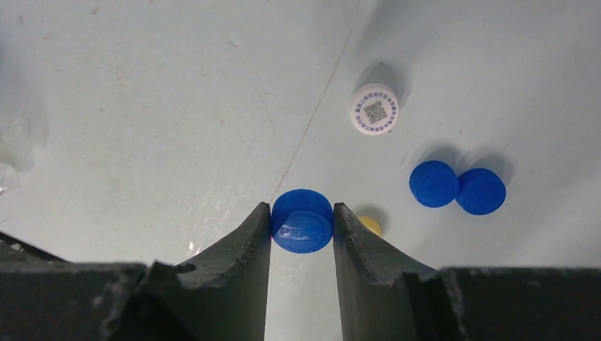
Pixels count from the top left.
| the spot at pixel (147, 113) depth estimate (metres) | 0.22 |
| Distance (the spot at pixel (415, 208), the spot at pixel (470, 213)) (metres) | 0.04 |
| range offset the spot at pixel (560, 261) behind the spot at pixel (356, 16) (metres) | 0.05 |
